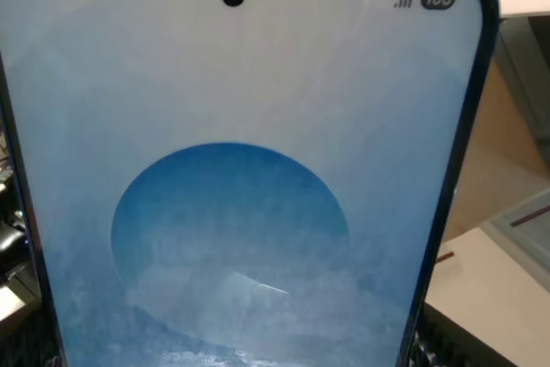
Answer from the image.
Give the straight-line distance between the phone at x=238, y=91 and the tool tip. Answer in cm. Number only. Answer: 5.4
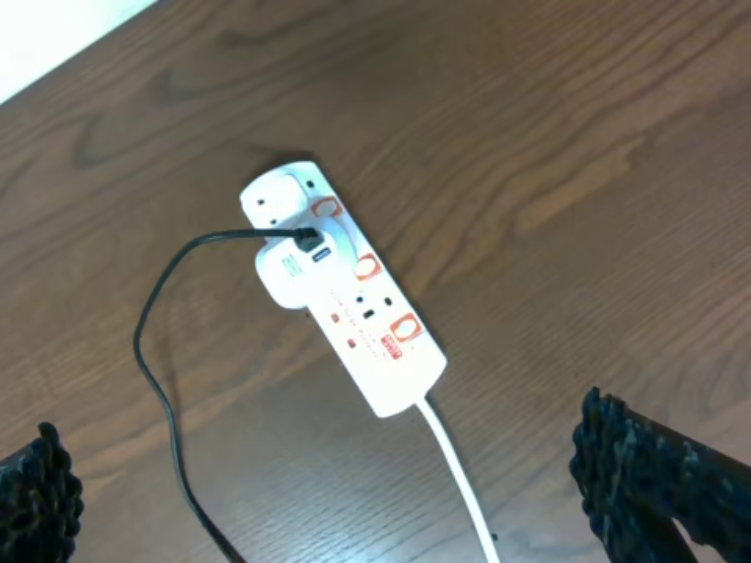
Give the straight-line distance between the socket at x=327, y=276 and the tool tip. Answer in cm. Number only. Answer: 26.0
